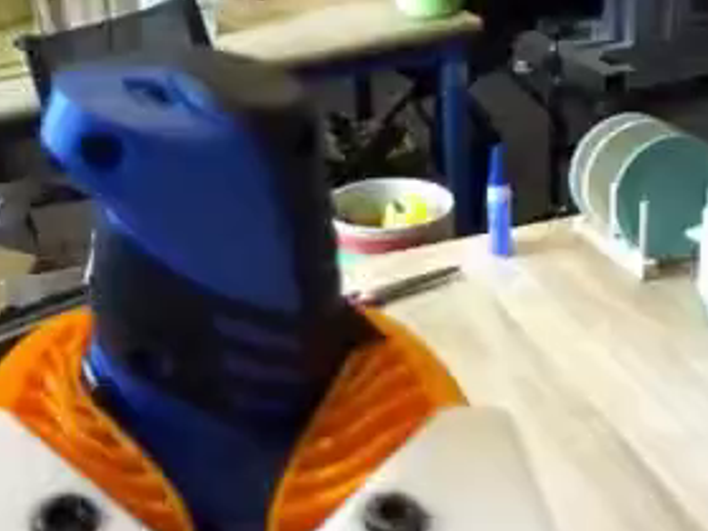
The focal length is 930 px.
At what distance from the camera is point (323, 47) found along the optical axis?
2332mm

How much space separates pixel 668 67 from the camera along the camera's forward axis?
3.901 meters

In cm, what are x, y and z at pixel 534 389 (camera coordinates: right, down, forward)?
(13.9, 9.8, 76.3)

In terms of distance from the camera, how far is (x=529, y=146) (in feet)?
11.413

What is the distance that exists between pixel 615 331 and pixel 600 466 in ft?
0.598

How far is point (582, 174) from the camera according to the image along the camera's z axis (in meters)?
0.957

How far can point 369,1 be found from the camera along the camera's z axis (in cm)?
273.7

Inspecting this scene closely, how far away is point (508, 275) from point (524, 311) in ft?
0.225

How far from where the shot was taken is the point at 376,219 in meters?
1.144

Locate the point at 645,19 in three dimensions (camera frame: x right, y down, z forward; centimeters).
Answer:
(117.7, -101.3, 401.4)

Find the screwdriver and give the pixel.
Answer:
(201, 293)

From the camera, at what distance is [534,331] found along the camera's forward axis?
2.756 feet

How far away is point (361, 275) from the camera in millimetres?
959

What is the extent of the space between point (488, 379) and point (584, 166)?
0.914 ft
